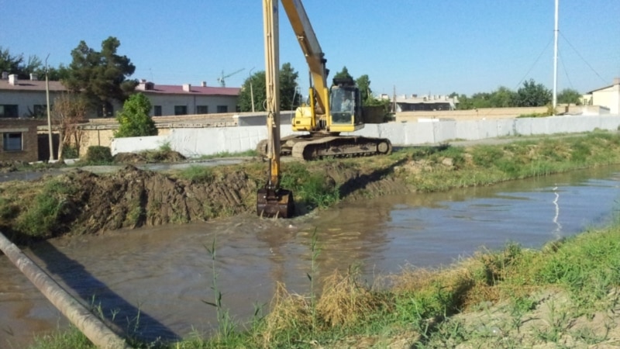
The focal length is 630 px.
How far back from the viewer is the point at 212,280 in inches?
420

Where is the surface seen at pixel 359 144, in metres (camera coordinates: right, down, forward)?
(1.95, -1.16, 24.45)

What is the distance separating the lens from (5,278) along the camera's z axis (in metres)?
11.0

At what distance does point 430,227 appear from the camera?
595 inches

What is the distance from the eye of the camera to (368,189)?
811 inches

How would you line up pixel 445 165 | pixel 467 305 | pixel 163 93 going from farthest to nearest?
pixel 163 93
pixel 445 165
pixel 467 305

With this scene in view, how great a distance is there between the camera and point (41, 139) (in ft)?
142

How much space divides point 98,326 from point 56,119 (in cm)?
4055

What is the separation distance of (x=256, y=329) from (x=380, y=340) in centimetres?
141

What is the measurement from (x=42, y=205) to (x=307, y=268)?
6.83 m

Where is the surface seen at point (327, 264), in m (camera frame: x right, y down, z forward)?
(0.32, 1.65, 11.57)

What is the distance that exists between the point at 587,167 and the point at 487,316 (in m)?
25.4

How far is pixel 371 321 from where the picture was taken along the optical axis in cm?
689

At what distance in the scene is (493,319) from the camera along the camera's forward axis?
245 inches

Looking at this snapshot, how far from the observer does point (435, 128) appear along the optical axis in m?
35.4

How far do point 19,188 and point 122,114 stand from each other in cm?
2082

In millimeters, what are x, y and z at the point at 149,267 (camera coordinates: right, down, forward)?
(-3016, 1737, 11750)

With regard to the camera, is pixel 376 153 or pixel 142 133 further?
pixel 142 133

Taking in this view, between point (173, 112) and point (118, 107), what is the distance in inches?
191

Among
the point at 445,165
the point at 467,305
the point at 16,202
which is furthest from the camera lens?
the point at 445,165

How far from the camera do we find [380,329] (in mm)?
6434

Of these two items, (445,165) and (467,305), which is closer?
(467,305)

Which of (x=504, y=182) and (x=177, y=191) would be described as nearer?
(x=177, y=191)
